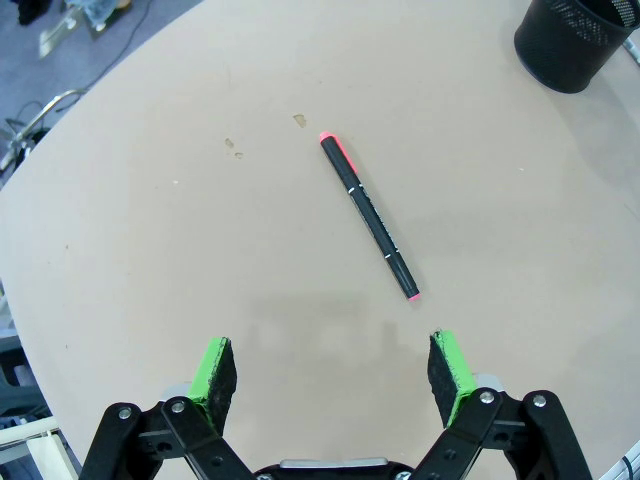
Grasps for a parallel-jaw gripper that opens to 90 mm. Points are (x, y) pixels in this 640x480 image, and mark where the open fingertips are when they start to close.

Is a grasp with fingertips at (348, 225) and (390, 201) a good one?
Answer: Yes

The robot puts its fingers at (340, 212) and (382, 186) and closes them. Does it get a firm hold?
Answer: Yes

